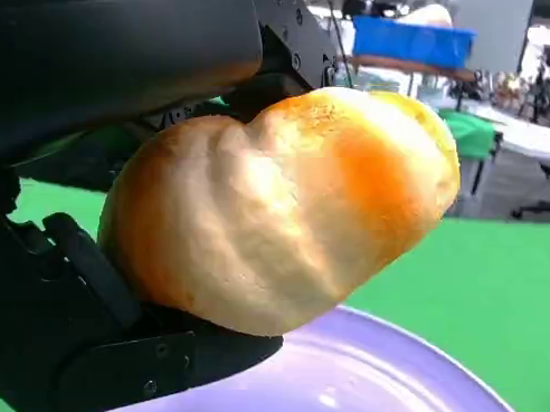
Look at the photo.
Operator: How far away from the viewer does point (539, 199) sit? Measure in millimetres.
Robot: 3190 mm from the camera.
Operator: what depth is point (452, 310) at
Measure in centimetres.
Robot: Approximately 31.6 cm.
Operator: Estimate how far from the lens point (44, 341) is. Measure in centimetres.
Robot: It's 7.7 cm away.
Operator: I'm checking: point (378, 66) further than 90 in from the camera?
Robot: no
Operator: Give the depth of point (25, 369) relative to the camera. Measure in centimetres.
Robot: 7.7 cm from the camera.
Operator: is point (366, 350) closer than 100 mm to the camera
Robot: no
